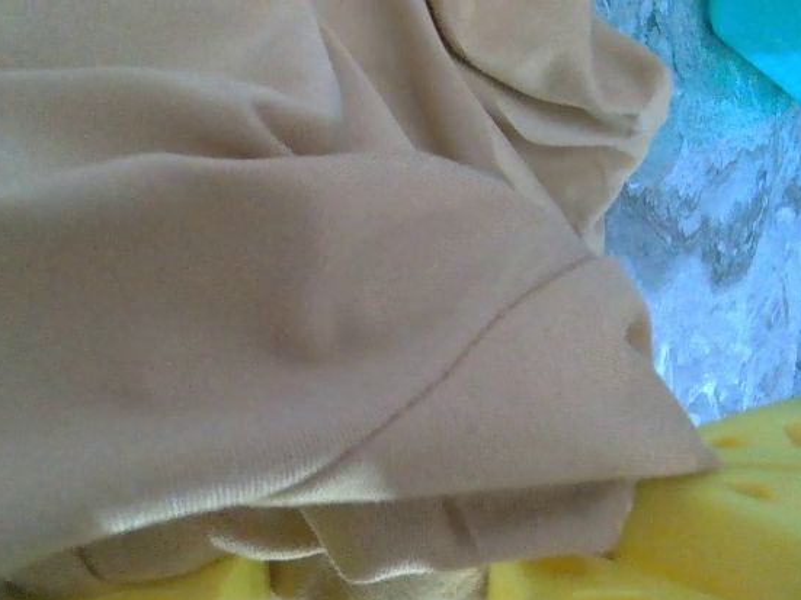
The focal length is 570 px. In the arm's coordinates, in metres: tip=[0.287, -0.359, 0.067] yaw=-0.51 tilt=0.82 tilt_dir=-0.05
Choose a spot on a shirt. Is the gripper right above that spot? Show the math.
Shirt: at (262, 262)
Where the gripper would land: (378, 563)
Gap right in the picture ≈ -0.018 m
Gap up in the picture ≈ 0.048 m
Picture right, in the arm's axes = (cos(yaw), sin(yaw)) = (cos(-0.51), sin(-0.51)) = (0.873, -0.488)
Picture up, in the arm's axes = (-sin(yaw), cos(yaw)) = (0.488, 0.873)
Move = gap right × picture right + gap up × picture up = -0.018 × (0.873, -0.488) + 0.048 × (0.488, 0.873) = (0.008, 0.051) m
Target = tip + move = (0.287, -0.359) + (0.008, 0.051) = (0.295, -0.308) m
Distance to move = √(0.008² + 0.051²) = 0.052 m
Lined up (within 0.02 m)? 0.052 ≥ 0.02, so no
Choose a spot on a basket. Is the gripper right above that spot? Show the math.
Basket: at (778, 29)
Where the gripper would land: (378, 563)
Gap right in the picture ≈ 0.256 m
Gap up in the picture ≈ 0.158 m
Picture right, in the arm's axes = (cos(yaw), sin(yaw)) = (cos(-0.51), sin(-0.51)) = (0.873, -0.488)
Picture up, in the arm's axes = (-sin(yaw), cos(yaw)) = (0.488, 0.873)
Move = gap right × picture right + gap up × picture up = 0.256 × (0.873, -0.488) + 0.158 × (0.488, 0.873) = (0.301, 0.013) m
Target = tip + move = (0.287, -0.359) + (0.301, 0.013) = (0.588, -0.346) m
Distance to move = √(0.301² + 0.013²) = 0.301 m
Lined up (within 0.02 m)? 0.301 ≥ 0.02, so no
